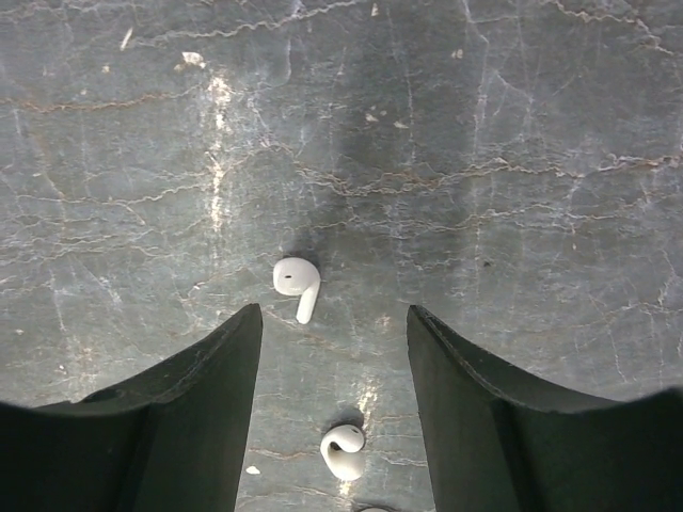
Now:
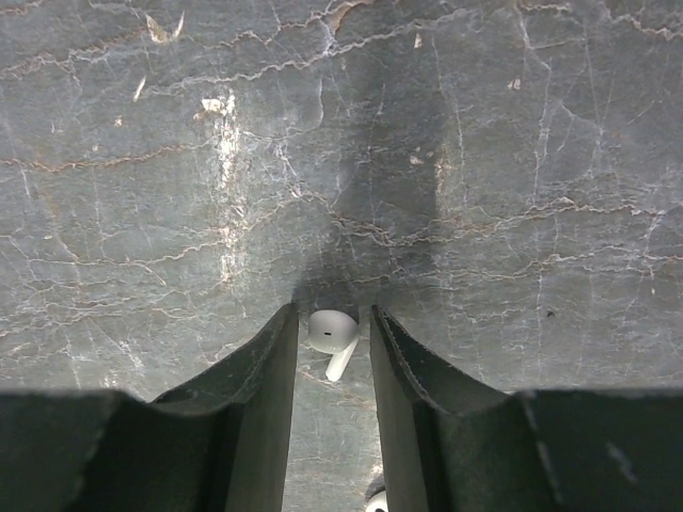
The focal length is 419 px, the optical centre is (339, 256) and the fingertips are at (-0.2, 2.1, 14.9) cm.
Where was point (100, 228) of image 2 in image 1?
[86, 168]
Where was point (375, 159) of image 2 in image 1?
[335, 115]
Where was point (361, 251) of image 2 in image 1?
[321, 199]
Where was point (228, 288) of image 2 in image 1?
[202, 229]
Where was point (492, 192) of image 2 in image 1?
[437, 150]
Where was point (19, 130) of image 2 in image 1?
[13, 71]
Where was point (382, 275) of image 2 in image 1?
[340, 222]
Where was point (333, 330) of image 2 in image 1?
[294, 274]
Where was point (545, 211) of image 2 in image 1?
[483, 170]
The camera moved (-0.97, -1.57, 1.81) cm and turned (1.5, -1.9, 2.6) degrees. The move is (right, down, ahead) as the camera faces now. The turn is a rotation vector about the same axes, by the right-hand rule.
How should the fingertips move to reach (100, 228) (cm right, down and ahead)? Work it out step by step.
Match in image 1: (86, 168)
Lens distortion: small
With the camera's turn undone = (86, 168) rotated by (-1.5, 1.9, -2.6) degrees = (102, 192)
Disparity in y = 192 - 228 = -36 px
Pixels from centre = 192 - 256 = -64 px
Depth = (focal length * move down - pixels from centre * move ahead) / disparity = (419 * (-1.57) - (-64) * 1.81) / (-36) = (-657.83 - (-115.84)) / (-36) = -541.99 / (-36) = 15.1 cm
Right of the camera = (x - centre x) * depth / focal length = (100 - 339) * 15.1 / 419 = -8.6 cm
Down from the camera = (y - centre y) * depth / focal length = (228 - 256) * 15.1 / 419 = -1.0 cm
From the fingertips = (right, down, depth) - fingertips = (-8.6, -1.0, 15.1) - (-0.2, 2.1, 14.9) = (-8.4, -3.1, 0.2) cm
Between the fingers? no
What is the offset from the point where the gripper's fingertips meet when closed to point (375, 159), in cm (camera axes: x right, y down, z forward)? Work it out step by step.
Match in image 1: (335, 115)
Lens distortion: small
With the camera's turn undone = (335, 115) rotated by (-1.5, 1.9, -2.6) degrees = (343, 127)
Disparity in x = 343 - 375 = -32 px
Pixels from centre = 343 - 339 = 4 px
Depth = (focal length * move right - pixels from centre * move ahead) / disparity = (419 * (-0.97) - 4 * 1.81) / (-32) = (-406.43 - 7.24) / (-32) = -413.67 / (-32) = 12.9 cm
Right of the camera = (x - centre x) * depth / focal length = (375 - 339) * 12.9 / 419 = 1.1 cm
Down from the camera = (y - centre y) * depth / focal length = (159 - 256) * 12.9 / 419 = -3.0 cm
From the fingertips = (right, down, depth) - fingertips = (1.1, -3.0, 12.9) - (-0.2, 2.1, 14.9) = (1.3, -5.1, -2.0) cm
Between the fingers? no
